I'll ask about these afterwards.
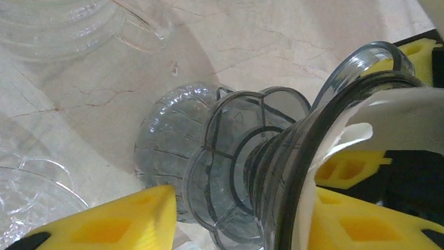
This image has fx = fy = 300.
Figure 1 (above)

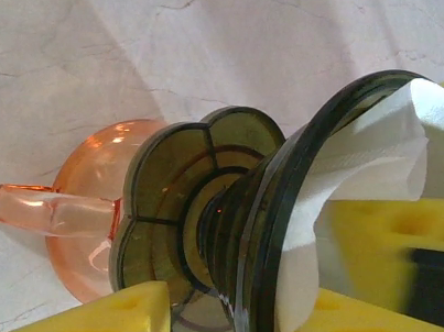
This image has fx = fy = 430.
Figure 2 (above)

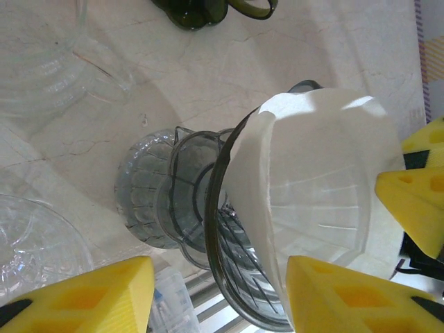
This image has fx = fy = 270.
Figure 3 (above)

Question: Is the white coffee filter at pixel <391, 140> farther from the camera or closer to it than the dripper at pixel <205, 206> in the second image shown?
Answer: closer

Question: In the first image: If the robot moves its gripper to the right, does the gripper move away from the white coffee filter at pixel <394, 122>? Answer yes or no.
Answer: no

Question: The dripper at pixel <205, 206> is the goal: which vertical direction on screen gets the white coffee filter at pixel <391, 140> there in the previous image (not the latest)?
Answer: down

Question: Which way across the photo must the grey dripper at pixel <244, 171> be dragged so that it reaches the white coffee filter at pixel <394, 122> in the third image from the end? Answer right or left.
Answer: right

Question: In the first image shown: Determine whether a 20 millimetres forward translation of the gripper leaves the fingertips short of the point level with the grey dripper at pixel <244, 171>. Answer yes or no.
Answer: yes

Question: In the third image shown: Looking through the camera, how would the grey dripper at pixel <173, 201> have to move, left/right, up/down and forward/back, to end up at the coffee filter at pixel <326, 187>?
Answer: right: 87 millimetres; up: 10 millimetres; back: 20 millimetres

